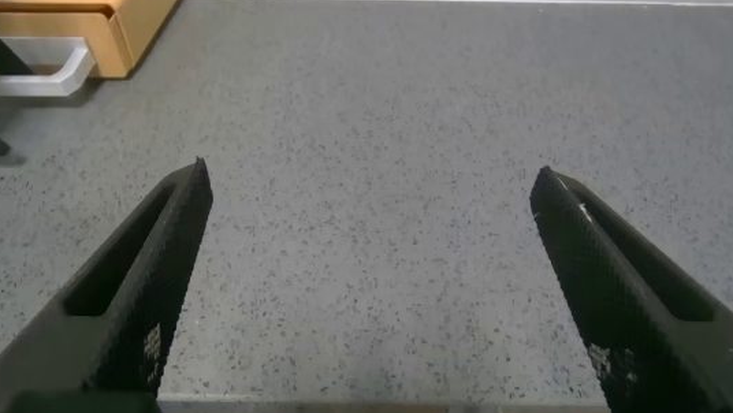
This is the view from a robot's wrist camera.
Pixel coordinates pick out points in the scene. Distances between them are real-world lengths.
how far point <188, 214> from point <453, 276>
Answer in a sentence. It's about 23.9 centimetres.
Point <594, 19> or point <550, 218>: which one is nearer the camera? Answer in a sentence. That would be point <550, 218>.
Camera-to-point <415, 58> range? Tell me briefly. About 52.0 centimetres.
